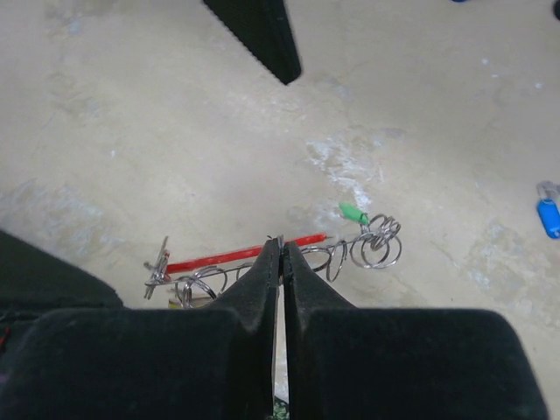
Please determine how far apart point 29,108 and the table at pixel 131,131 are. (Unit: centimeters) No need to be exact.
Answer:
about 13 centimeters
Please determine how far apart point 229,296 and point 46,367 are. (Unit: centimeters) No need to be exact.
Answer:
about 6 centimeters
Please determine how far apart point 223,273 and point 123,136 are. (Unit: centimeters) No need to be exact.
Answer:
about 20 centimeters
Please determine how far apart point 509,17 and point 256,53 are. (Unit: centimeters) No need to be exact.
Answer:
about 48 centimeters
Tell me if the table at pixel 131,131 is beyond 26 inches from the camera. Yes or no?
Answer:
no
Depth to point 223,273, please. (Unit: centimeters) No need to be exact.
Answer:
about 39 centimeters
